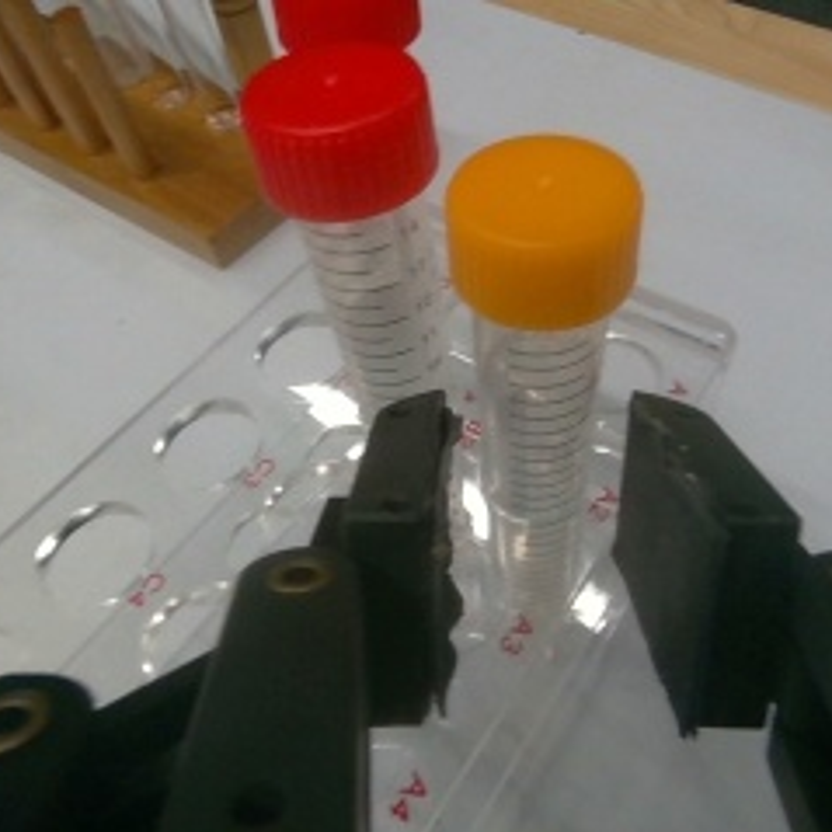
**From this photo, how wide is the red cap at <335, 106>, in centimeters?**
1.9

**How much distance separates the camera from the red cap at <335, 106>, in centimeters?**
7.8

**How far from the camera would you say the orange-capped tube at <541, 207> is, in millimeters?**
76

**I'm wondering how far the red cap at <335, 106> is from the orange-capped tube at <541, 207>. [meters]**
0.024

